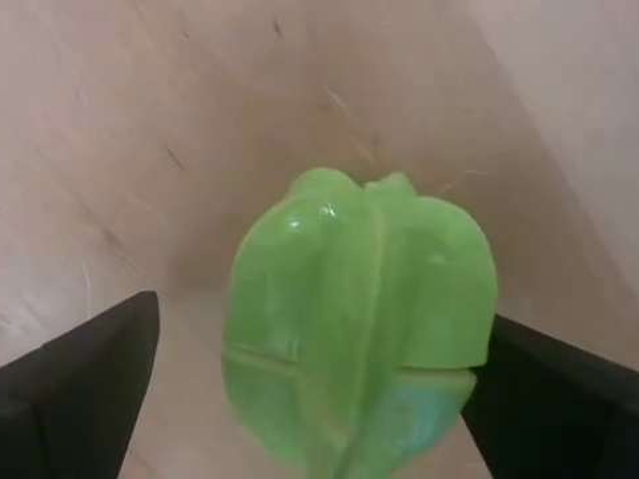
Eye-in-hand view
Question: From the wrist camera view, how far is the green fruit from the fingertips? [m]
Answer: 0.039

